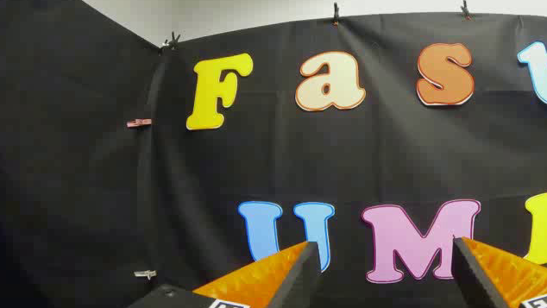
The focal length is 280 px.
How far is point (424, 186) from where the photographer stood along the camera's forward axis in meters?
0.69

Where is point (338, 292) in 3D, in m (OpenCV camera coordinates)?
(0.150, 0.503, 0.763)

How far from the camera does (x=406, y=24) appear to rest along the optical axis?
754mm

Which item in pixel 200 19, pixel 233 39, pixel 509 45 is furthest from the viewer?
pixel 200 19

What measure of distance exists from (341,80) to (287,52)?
0.790 ft

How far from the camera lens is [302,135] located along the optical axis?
2.822ft

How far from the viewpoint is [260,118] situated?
926 mm

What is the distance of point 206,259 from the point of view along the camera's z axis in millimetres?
972

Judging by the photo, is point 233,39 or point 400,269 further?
point 233,39

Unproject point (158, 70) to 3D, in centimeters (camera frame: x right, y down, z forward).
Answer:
(-58.0, -39.5, 117.0)

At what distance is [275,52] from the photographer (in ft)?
3.08

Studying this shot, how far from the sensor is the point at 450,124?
2.216 feet

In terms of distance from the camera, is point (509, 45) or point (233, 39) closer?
point (509, 45)

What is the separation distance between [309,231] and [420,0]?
1427 mm

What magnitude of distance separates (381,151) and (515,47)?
2.073 ft

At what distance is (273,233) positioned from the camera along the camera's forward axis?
2.857 ft

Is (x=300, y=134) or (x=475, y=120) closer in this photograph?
(x=475, y=120)

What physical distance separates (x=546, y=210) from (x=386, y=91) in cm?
67.9

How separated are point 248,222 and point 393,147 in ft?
1.80

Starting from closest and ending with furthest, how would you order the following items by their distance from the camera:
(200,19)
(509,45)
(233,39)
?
(509,45)
(233,39)
(200,19)

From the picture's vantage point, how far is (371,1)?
1259 mm

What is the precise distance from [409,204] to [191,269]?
2.887ft

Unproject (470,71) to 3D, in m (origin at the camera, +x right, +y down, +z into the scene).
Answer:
(0.589, -0.289, 0.654)
